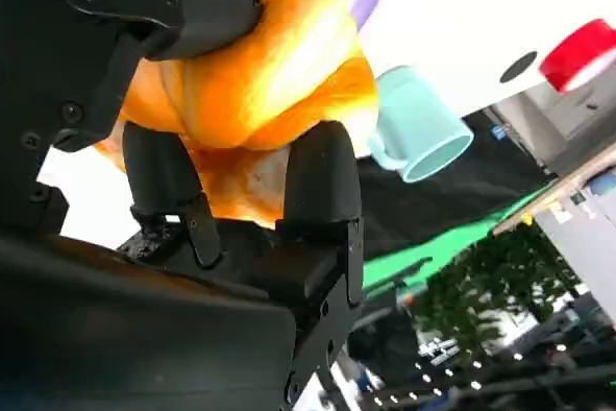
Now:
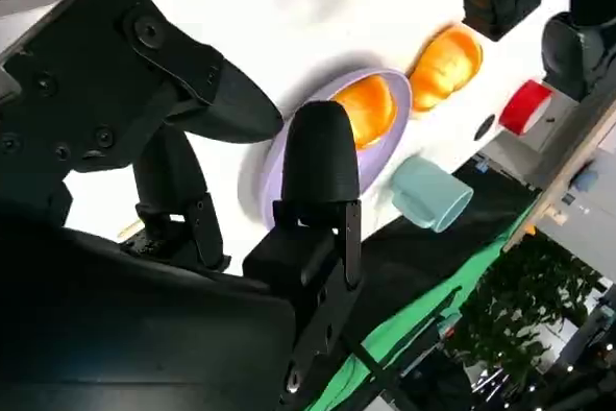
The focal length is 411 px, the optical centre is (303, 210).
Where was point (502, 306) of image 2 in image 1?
[474, 285]
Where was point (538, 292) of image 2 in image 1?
[512, 282]
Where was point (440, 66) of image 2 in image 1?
out of view
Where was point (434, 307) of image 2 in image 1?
[394, 272]
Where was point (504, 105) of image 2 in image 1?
[554, 45]
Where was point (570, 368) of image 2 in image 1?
[518, 357]
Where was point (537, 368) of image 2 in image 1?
[486, 350]
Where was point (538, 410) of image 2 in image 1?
[475, 384]
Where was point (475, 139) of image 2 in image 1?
[502, 80]
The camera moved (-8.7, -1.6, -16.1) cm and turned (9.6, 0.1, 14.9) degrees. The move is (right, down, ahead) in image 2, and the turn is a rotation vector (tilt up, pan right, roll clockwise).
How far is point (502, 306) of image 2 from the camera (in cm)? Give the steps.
Match in image 1: (474, 285)
Lens distortion: small
With the camera's turn undone = (474, 285) rotated by (-9.6, -0.1, -14.9) degrees = (502, 309)
Shift in y = 309 − 306 = 3 px, too small to triangulate
Estimated depth ≈ 403.0 cm
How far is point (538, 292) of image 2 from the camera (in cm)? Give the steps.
Match in image 1: (512, 282)
Lens distortion: small
With the camera's turn undone = (512, 282) rotated by (-9.6, -0.1, -14.9) degrees = (539, 296)
Shift in y = 296 − 292 = 4 px, too small to triangulate
Estimated depth ≈ 396.4 cm
